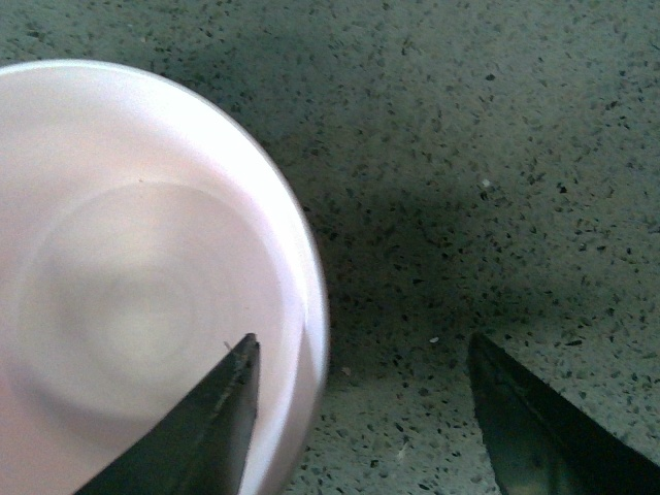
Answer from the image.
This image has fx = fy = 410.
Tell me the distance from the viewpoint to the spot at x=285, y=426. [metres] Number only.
0.087

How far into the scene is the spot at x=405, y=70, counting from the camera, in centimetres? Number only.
13.3

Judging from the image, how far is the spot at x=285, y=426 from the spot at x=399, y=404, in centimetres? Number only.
4.8

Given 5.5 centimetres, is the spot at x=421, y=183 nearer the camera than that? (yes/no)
No

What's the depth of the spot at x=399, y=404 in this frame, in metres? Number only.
0.123

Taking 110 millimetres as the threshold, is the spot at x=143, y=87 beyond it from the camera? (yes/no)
No

